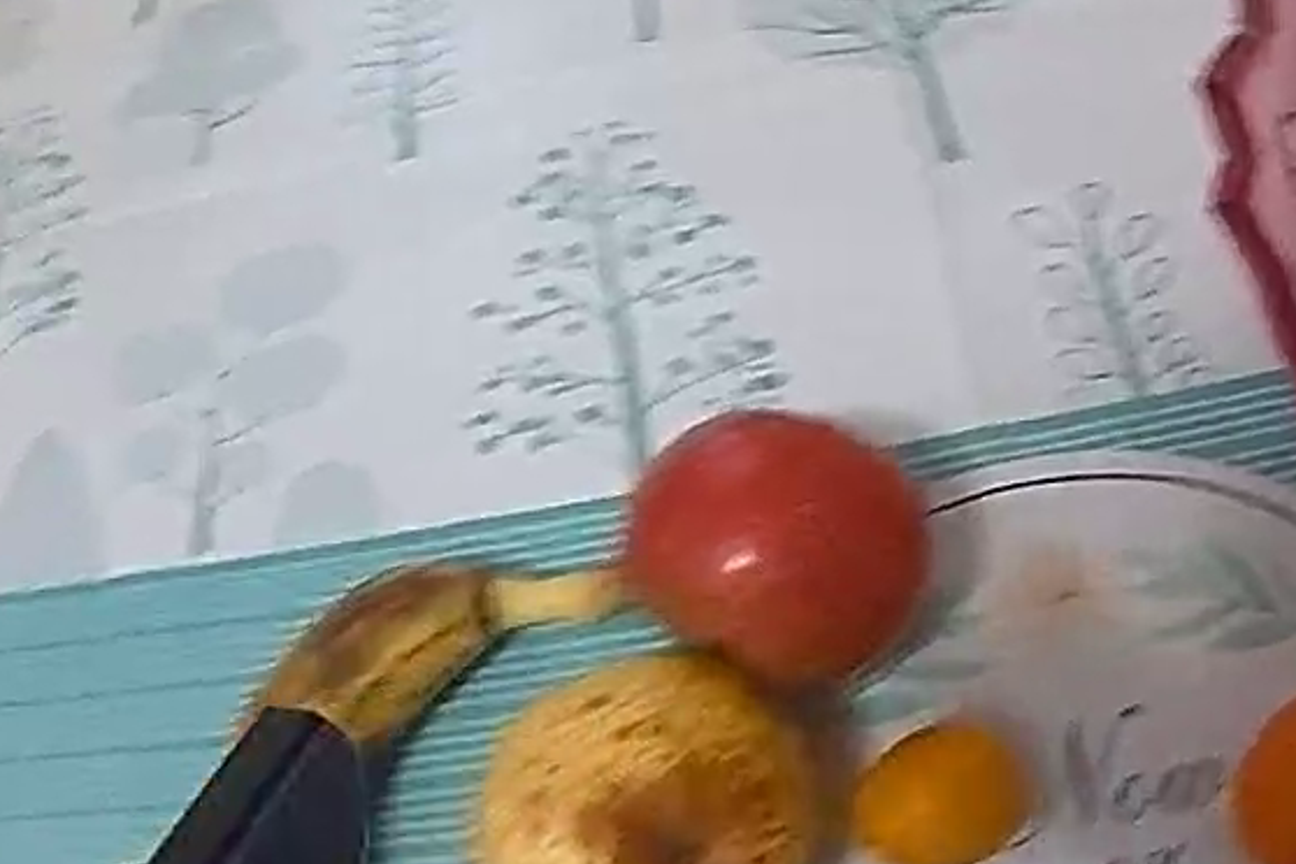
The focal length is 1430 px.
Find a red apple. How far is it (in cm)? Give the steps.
Position in the image: (774, 537)
Opposite edges: (649, 470), (911, 616)
Size in the image = √((911 − 649)² + (616 − 470)²) = 300 px
Actual size ≈ 6.2 cm
Depth = focal length × actual size / size in the image = 1430 × 6.2 / 300 = 29.6 cm
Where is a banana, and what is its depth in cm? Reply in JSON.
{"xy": [400, 642], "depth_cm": 31.5}
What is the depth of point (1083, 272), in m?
0.384
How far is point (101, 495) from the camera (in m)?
0.376
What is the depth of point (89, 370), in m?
0.402
